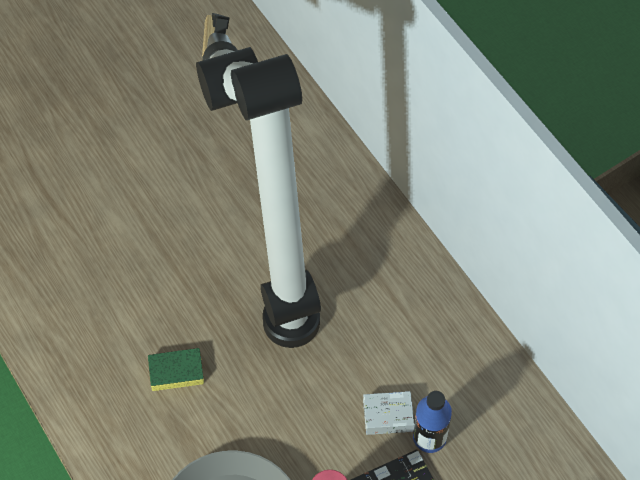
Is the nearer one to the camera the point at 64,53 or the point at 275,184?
the point at 275,184

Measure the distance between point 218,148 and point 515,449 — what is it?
83.0cm

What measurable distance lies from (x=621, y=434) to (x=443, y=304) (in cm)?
42.2

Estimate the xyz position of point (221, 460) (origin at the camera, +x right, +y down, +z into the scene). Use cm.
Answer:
(-16.7, 37.4, 243.5)

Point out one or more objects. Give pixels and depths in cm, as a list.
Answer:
- box (388, 413): 248.3 cm

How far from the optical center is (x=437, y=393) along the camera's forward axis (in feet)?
7.75

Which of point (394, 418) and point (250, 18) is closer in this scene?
point (394, 418)

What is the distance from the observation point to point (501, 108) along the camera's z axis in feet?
7.23

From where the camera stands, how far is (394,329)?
2.60 meters

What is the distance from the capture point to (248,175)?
277.5 cm

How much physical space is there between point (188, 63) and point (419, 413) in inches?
37.04

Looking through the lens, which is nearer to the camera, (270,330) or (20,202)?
(270,330)

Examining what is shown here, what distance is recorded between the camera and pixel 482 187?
2408 millimetres

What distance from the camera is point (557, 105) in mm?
3978

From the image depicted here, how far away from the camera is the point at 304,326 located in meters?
2.56

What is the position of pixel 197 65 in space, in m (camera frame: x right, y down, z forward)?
(-0.188, -0.268, 2.205)

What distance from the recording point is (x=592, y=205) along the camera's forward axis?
2089mm

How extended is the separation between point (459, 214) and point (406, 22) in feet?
1.25
